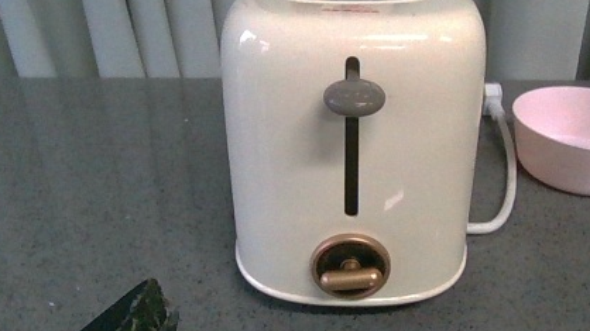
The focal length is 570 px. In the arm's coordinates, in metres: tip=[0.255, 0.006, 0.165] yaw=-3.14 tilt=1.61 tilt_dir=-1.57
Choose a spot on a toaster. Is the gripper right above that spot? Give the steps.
Toaster: at (352, 90)
Spot straight below the gripper: below the picture
Gap right in the picture ≈ -0.006 m
Gap up in the picture ≈ 0.128 m
Picture right, in the arm's axes = (cos(yaw), sin(yaw)) = (cos(-3.14), sin(-3.14)) = (-1.000, -0.002)
Picture up, in the arm's axes = (-sin(yaw), cos(yaw)) = (0.002, -1.000)
Move = gap right · picture right + gap up · picture up = -0.006 · (-1.000, -0.002) + 0.128 · (0.002, -1.000) = (0.006, -0.128) m
New position = tip + move = (0.255, 0.006) + (0.006, -0.128) = (0.261, -0.122) m
Distance to move = √(0.006² + (-0.128)²) = 0.128 m
Lined up (within 0.02 m)? 0.128 ≥ 0.02, so no
